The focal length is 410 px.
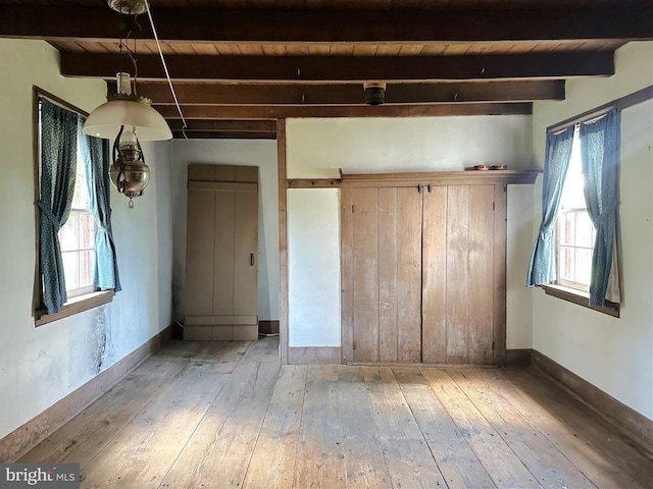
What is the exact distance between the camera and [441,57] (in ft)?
10.3

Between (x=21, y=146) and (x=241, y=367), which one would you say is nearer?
(x=21, y=146)

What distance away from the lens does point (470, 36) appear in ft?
8.16

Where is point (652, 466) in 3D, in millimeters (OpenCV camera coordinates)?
(1932, 1315, 2453)

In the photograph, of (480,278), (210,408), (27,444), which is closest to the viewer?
(27,444)

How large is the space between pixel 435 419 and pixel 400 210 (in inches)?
79.1

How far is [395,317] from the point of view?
4281mm

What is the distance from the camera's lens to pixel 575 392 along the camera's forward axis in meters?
3.45

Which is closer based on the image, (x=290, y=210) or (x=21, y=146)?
(x=21, y=146)

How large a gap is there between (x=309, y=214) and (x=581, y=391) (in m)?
2.88

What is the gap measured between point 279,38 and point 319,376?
2959 millimetres

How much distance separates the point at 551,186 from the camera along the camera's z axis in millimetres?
3662

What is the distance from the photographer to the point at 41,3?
2381mm

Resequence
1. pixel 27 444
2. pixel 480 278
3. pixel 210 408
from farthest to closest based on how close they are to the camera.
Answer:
1. pixel 480 278
2. pixel 210 408
3. pixel 27 444

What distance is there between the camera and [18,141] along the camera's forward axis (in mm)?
2598

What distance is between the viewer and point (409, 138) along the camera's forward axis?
429 centimetres

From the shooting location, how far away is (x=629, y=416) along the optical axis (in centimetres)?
283

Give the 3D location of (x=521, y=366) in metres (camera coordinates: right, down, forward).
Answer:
(2.00, 1.25, 4.24)

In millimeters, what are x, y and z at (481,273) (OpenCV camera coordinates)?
(1585, 298, 4242)

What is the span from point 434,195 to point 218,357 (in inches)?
115

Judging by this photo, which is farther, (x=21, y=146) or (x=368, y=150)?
(x=368, y=150)

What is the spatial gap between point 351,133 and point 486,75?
1520mm

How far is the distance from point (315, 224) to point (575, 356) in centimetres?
264
